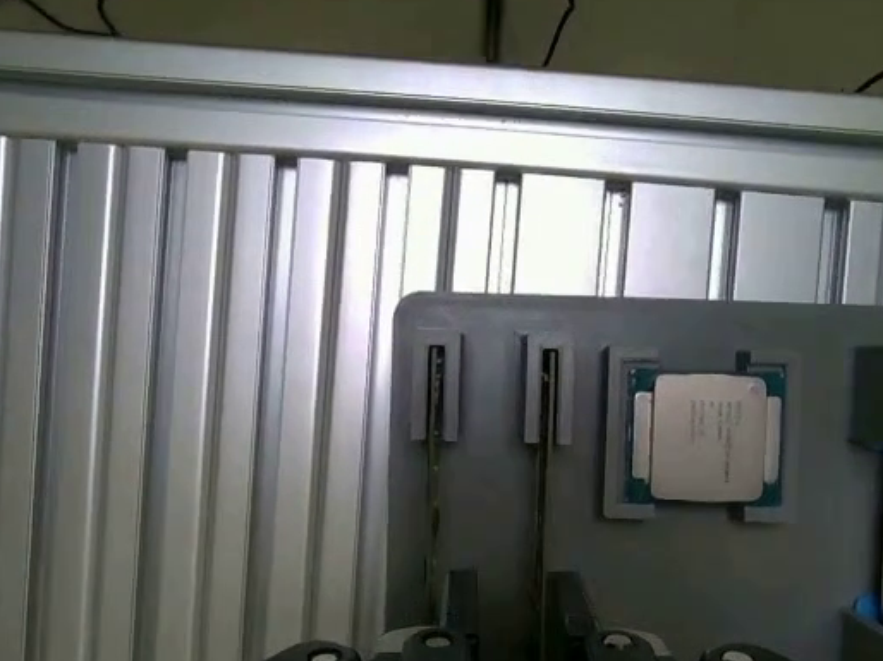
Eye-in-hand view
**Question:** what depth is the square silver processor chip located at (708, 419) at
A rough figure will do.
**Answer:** approximately 22cm

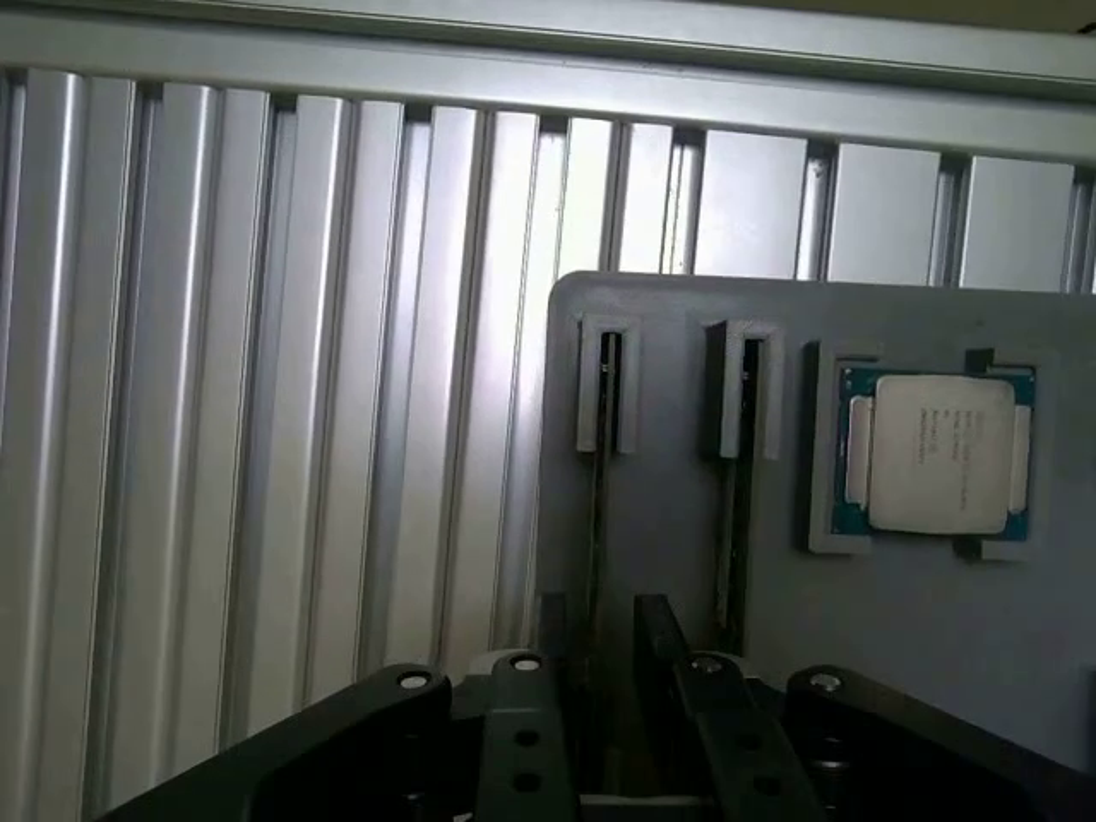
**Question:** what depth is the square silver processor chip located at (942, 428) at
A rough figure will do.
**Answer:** approximately 18cm

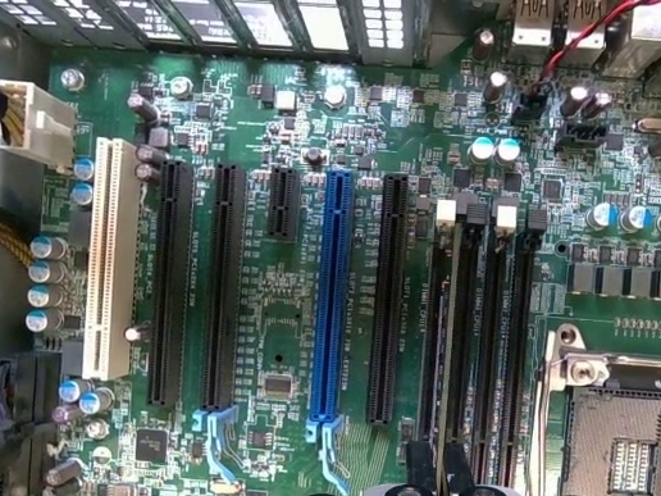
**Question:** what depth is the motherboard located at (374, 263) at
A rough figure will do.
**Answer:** approximately 19cm

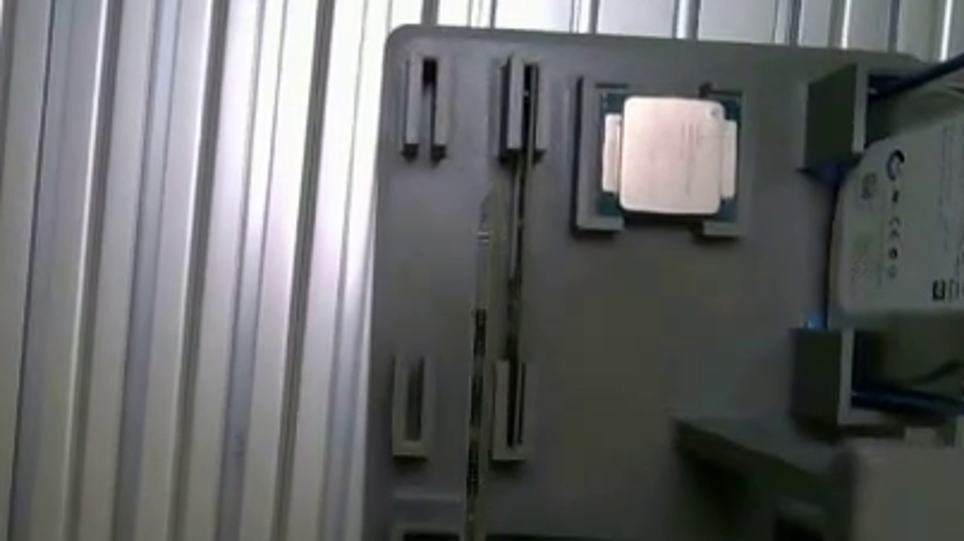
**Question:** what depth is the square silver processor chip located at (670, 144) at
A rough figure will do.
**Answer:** approximately 34cm

